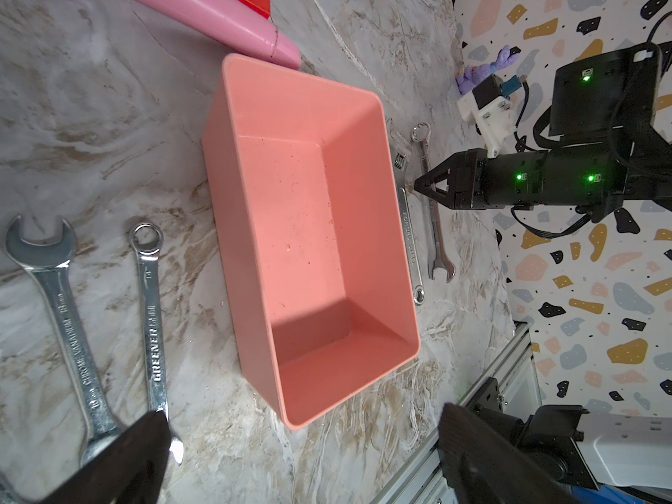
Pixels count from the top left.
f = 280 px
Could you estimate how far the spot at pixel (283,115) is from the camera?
0.252 meters
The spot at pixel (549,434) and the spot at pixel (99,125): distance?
0.580 meters
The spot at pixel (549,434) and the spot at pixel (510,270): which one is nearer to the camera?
the spot at pixel (549,434)
